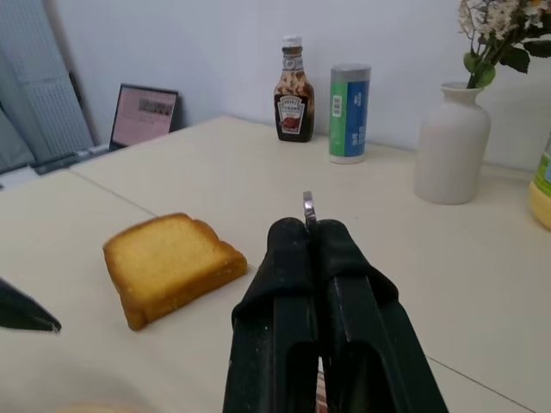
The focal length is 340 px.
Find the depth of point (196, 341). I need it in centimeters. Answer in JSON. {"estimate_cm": 26.4}
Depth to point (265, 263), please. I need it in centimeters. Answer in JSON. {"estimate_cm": 7.5}
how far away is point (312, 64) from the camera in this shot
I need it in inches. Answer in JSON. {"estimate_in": 25.0}
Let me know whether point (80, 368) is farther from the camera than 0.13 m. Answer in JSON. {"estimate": true}
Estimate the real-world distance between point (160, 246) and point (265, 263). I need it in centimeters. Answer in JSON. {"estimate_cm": 28.9}
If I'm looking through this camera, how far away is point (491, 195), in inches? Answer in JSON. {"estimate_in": 17.0}
